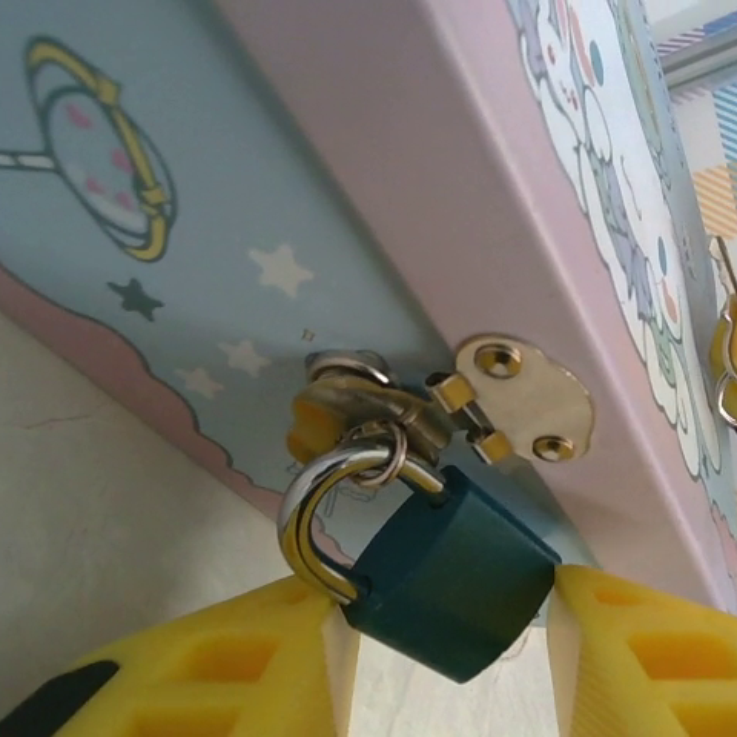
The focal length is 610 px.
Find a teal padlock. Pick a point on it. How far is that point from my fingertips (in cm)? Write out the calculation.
Where the fingertips would meet: at (452, 598), depth ≈ 9.3 cm
Teal padlock: at (453, 576), depth ≈ 7.7 cm
Forward = object depth - fingertip depth = 7.7 - 9.3 = -1.6 cm
Right of the fingertips ≈ 0.0 cm
Down from the fingertips ≈ -0.9 cm
Total distance = √(forward² + right² + down²) = √((-1.6)² + 0.0² + (-0.9)²) = 1.8 cm
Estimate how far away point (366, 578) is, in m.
0.077
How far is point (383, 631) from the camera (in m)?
0.075
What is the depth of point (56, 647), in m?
0.079
